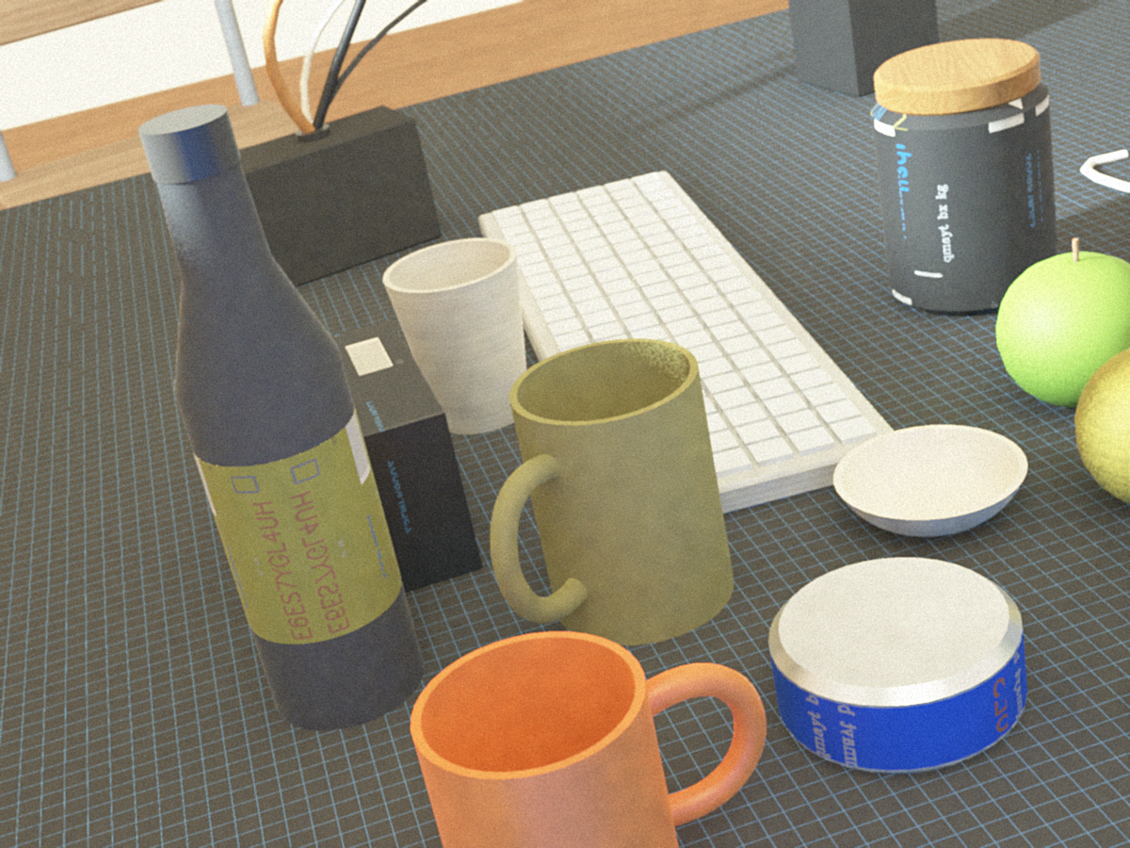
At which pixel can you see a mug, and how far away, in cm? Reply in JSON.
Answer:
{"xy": [556, 721], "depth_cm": 52.8}

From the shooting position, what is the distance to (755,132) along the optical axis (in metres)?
1.182

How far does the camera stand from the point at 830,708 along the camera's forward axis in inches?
21.09

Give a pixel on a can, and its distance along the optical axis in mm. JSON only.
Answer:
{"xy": [899, 665], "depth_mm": 536}

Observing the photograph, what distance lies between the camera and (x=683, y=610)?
0.633m

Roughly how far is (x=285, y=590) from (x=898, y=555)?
24.2 cm

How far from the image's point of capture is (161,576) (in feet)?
2.482

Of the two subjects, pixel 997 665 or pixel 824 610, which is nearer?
pixel 997 665

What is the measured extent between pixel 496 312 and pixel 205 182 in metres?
0.269

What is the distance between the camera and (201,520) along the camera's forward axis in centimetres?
79.9

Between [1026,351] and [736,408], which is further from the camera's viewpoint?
[736,408]

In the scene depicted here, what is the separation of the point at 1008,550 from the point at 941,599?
94 mm

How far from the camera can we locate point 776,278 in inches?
36.80

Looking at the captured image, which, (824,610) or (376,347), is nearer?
(824,610)

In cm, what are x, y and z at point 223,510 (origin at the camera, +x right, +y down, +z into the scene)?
(-12.2, 3.1, 58.9)

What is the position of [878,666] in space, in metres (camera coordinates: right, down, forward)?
(0.102, 0.079, 0.537)

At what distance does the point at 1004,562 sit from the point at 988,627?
0.327 ft

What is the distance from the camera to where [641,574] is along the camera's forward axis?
2.040 feet

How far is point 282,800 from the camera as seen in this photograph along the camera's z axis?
1.938ft
